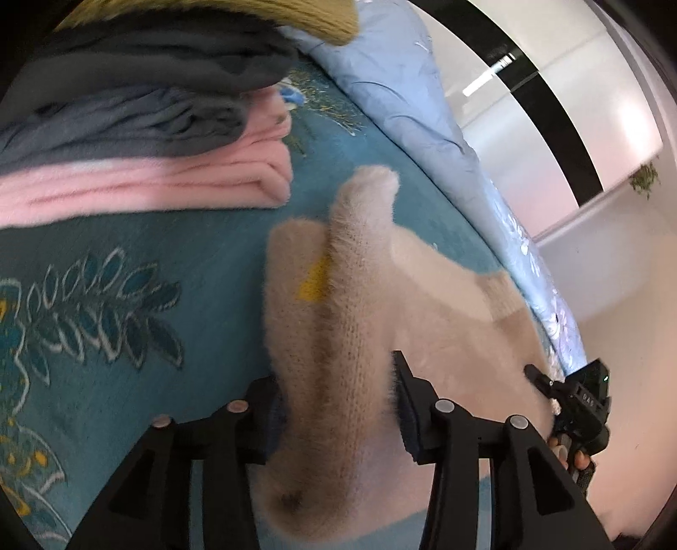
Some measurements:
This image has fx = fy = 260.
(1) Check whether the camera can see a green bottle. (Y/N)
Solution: N
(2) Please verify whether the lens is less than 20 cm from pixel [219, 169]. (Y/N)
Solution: Y
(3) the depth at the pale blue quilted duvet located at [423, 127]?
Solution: roughly 45.4 cm
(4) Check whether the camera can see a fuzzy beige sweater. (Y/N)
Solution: Y
